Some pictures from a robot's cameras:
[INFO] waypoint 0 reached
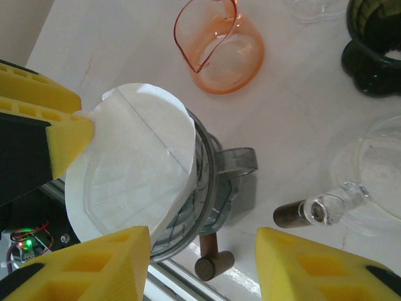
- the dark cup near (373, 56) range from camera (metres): 0.197
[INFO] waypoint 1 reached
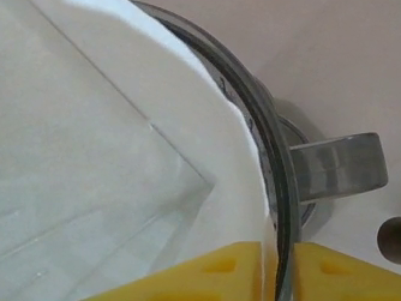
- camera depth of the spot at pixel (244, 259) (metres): 0.084
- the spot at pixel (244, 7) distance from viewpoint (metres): 0.281
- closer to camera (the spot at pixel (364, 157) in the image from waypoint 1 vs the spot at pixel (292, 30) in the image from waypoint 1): spot at pixel (364, 157) in the image from waypoint 1
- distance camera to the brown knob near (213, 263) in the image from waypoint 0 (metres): 0.212
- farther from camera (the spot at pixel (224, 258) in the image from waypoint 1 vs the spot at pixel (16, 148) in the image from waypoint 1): spot at pixel (16, 148) in the image from waypoint 1
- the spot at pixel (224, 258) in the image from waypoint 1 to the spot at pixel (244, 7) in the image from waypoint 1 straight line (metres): 0.224
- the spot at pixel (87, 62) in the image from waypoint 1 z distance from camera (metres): 0.110
